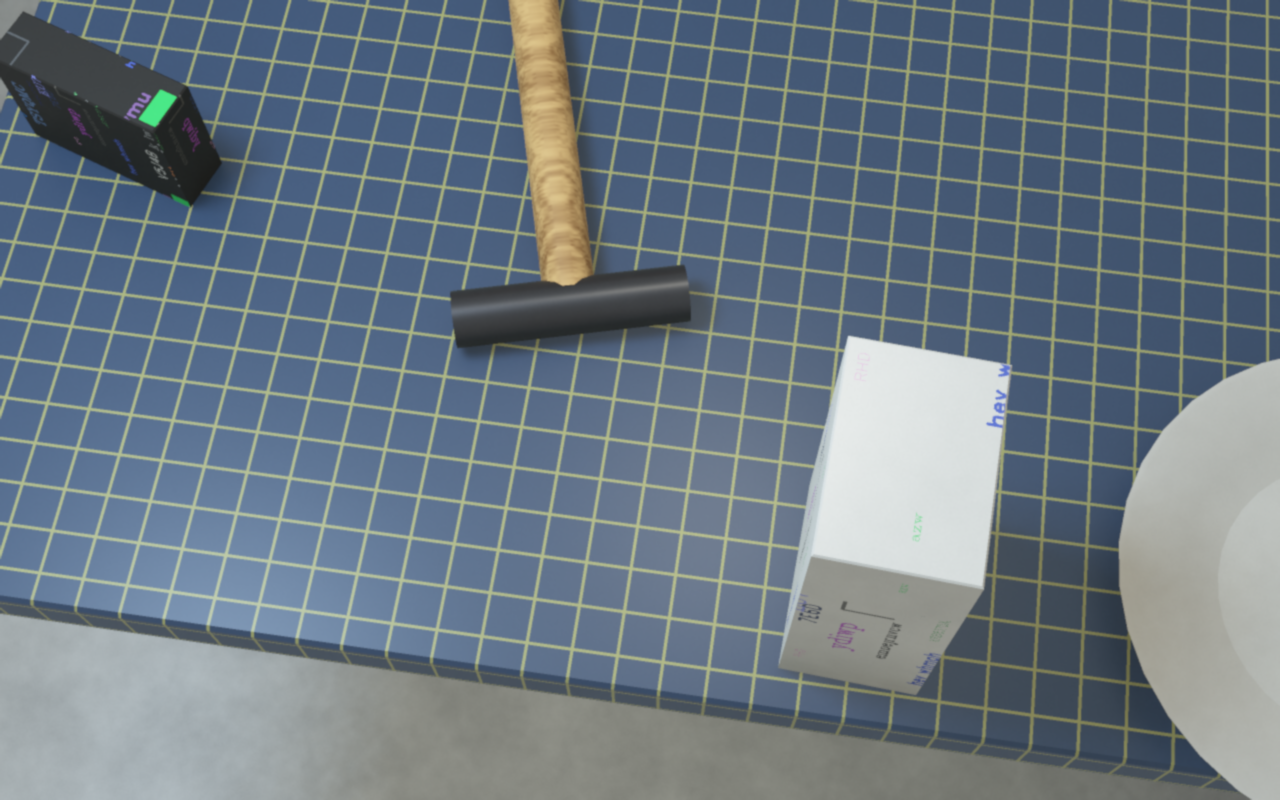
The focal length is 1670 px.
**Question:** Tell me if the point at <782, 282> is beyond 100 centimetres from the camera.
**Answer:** No.

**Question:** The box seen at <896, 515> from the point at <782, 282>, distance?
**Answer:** It comes to 23.7 centimetres.

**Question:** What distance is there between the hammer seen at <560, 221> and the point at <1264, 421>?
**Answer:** Somewhere around 33.6 centimetres.

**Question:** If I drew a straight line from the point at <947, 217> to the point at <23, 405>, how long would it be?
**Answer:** Estimated: 44.9 centimetres.

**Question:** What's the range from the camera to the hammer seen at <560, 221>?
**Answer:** It's roughly 78.6 centimetres from the lens.

